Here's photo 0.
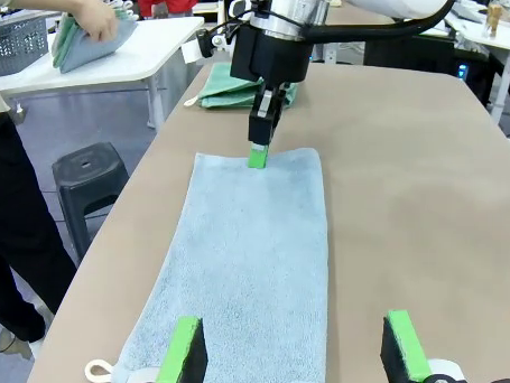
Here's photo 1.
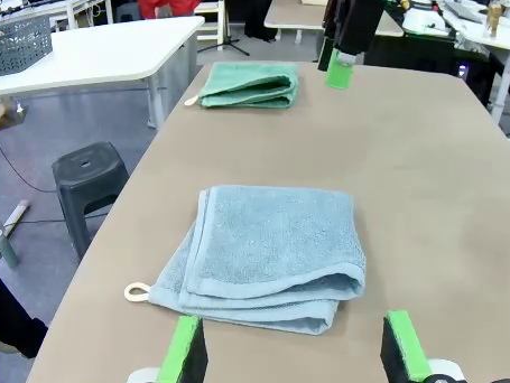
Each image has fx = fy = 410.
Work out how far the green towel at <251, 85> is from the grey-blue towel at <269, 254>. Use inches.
Best guess: 15.6 in.
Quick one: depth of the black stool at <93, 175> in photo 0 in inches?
I'd say 55.5 in.
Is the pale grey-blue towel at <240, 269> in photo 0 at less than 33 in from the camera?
yes
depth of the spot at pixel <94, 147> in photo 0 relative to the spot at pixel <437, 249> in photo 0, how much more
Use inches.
It's 45.5 in farther away.
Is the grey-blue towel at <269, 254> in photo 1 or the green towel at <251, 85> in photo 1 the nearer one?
The closer one is the grey-blue towel.
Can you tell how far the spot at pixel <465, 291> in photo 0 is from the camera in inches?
Close to 14.4 in.
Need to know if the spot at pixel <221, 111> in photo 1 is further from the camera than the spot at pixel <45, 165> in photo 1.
no
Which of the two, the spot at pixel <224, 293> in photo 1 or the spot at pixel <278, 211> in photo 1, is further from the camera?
the spot at pixel <278, 211> in photo 1
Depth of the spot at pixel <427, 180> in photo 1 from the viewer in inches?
The depth is 20.5 in.
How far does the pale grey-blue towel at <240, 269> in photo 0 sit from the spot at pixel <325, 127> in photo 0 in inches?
That's roughly 12.8 in.
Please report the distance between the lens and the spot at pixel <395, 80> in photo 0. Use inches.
That's 32.3 in.
